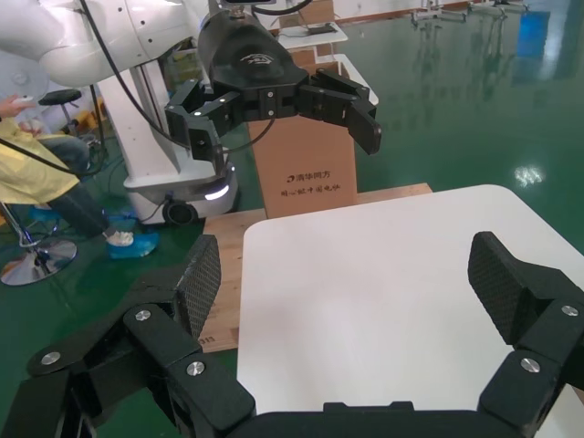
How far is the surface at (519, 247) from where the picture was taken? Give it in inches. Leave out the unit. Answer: 24.9
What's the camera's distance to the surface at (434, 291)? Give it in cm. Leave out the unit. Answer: 58.5
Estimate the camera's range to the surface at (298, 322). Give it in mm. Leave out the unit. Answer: 571
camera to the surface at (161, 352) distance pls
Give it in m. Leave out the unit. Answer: 0.086
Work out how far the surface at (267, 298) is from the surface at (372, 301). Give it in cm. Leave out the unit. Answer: 16.0
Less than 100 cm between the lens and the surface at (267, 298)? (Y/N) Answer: Y
